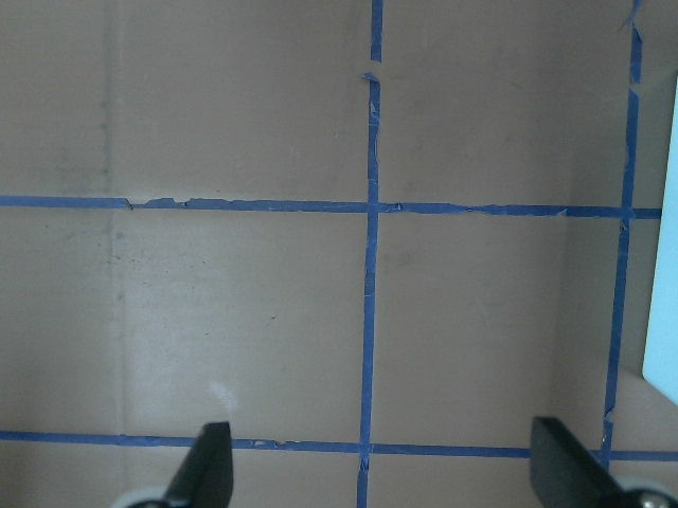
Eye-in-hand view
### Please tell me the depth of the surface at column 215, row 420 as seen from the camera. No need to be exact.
49 centimetres

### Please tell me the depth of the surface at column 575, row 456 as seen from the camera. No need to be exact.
12 centimetres

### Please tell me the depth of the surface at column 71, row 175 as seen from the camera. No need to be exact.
47 centimetres

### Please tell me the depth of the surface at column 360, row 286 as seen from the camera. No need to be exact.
47 centimetres

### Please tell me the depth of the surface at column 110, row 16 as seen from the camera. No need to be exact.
45 centimetres

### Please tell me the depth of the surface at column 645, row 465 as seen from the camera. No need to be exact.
48 centimetres

